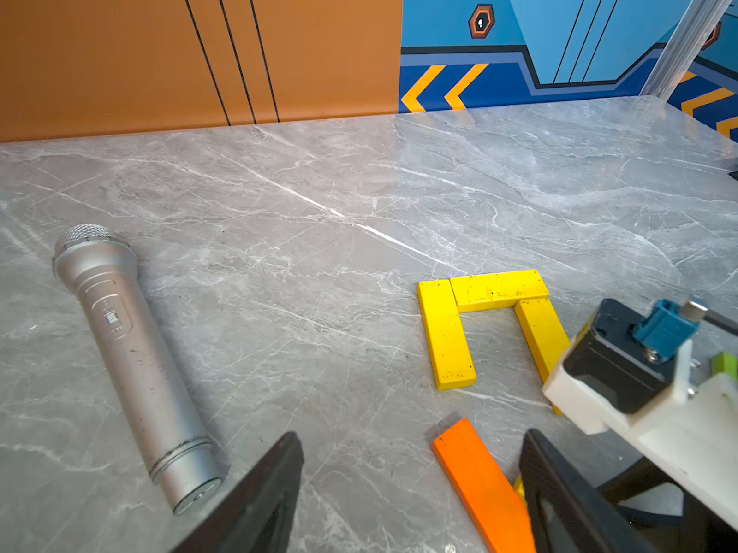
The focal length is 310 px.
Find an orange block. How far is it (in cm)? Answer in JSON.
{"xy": [492, 502], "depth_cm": 18.9}
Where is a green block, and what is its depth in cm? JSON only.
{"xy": [723, 361], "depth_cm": 26.6}
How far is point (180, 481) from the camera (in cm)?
17.2
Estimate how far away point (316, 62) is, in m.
0.467
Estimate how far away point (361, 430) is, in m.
0.220
